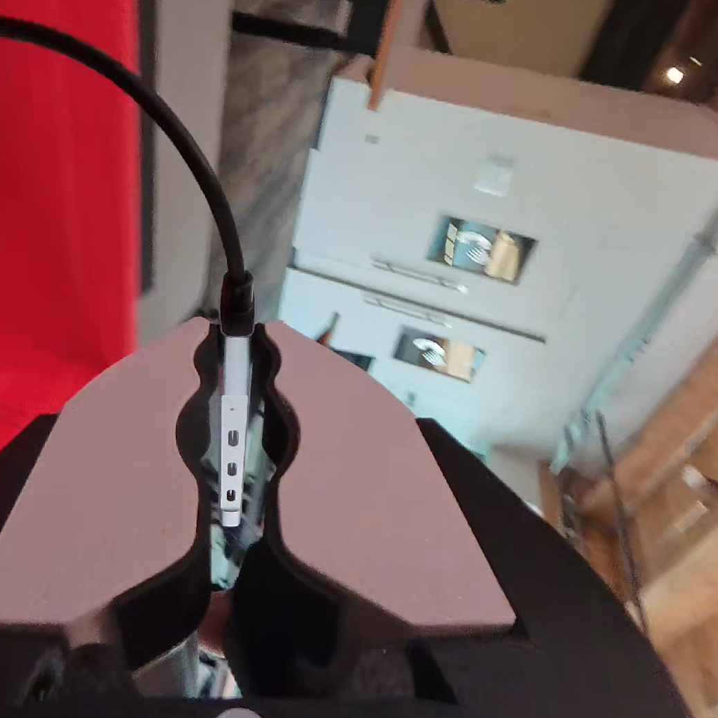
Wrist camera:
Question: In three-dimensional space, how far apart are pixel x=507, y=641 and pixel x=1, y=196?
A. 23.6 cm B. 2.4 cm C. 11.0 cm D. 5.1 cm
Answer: A

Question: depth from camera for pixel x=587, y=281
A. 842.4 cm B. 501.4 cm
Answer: B

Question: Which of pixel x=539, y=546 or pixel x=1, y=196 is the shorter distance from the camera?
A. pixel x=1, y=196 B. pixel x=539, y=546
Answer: B

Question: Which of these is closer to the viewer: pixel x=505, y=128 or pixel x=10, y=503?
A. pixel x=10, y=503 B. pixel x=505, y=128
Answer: A

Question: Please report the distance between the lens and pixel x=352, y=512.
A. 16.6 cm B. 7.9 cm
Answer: B

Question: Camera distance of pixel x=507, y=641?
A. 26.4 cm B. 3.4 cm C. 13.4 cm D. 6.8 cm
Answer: D

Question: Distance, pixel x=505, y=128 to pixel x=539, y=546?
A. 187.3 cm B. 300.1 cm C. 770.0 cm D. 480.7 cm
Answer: D

